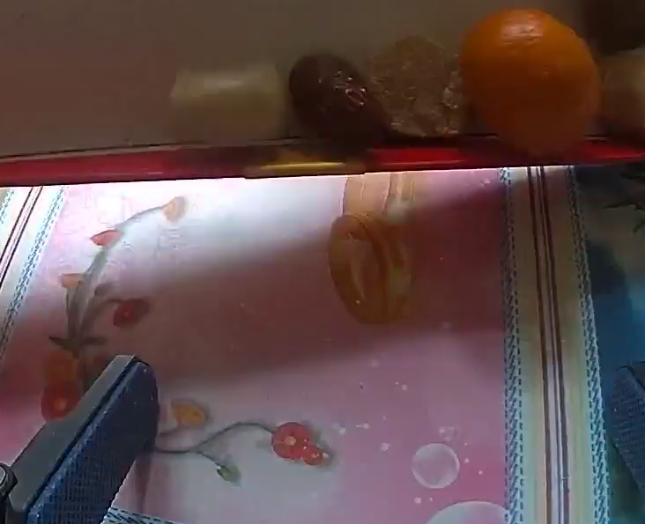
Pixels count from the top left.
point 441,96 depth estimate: 10.7 cm
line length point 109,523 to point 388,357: 7.4 cm
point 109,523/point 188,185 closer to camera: point 109,523
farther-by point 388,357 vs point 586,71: 2.5 cm
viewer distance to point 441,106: 10.8 cm
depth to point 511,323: 12.0 cm
